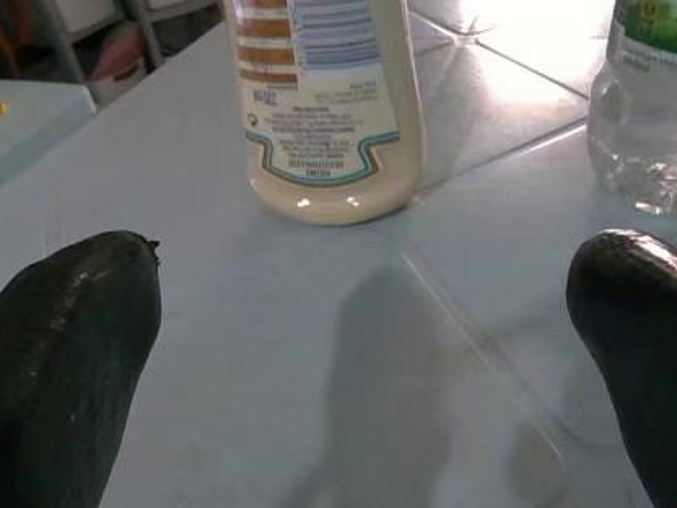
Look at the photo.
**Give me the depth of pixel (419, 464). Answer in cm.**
15.1 cm

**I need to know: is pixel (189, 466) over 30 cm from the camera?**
no

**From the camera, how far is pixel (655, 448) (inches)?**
3.2 in

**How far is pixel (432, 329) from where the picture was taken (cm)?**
18.4 cm

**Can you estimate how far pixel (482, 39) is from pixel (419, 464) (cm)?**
26.6 cm

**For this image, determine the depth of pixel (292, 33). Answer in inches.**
7.2 in

